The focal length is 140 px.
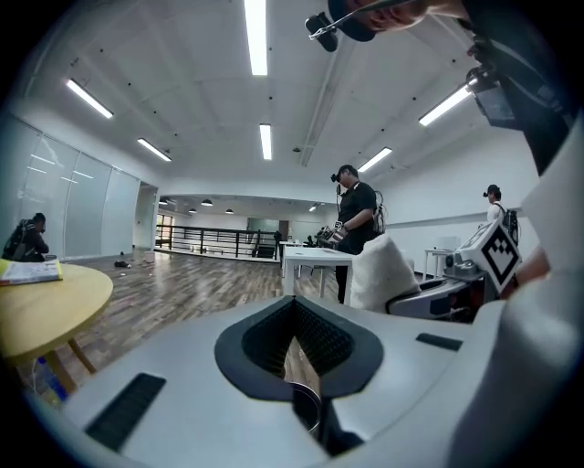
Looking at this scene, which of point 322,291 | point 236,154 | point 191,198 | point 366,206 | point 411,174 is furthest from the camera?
point 191,198

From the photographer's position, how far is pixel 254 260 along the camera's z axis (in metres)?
4.265

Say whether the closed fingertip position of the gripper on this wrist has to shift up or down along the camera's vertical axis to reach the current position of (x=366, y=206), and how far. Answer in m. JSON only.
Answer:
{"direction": "up", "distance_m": 0.302}

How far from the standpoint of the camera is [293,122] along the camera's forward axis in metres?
2.808

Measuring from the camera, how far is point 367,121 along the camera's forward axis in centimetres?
234.0

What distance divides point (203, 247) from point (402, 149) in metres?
6.888

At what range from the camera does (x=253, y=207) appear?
16.631ft

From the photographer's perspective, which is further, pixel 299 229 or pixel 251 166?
pixel 299 229

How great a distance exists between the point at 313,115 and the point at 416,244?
4252 millimetres

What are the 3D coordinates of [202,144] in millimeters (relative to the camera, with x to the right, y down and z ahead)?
(-2884, -2786, 3508)

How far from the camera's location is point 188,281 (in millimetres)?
1950

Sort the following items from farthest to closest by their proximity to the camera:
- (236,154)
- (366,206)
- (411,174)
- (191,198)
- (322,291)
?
(191,198)
(236,154)
(411,174)
(322,291)
(366,206)

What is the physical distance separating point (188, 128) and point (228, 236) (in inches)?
139.35

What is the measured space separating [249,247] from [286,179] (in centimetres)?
270.7

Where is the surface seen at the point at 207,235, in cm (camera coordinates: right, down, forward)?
(-301.0, 11.5, 444.4)

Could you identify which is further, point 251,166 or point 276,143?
point 251,166

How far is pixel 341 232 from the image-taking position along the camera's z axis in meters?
1.151

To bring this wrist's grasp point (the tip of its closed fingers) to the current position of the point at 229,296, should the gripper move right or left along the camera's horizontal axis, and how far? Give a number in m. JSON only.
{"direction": "left", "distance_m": 0.890}

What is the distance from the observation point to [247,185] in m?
4.351

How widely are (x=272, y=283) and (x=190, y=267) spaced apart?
2058mm

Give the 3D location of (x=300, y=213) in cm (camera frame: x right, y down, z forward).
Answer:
(30.6, -70.7, 515.9)

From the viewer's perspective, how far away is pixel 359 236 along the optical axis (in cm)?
125.9

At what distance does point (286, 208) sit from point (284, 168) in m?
1.457

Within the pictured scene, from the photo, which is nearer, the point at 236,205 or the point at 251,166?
the point at 251,166

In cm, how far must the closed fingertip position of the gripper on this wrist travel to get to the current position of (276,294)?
209.4

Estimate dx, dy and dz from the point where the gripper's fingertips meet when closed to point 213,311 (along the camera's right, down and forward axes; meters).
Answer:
(-0.902, 0.838, 1.195)

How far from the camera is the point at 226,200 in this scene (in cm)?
499.8
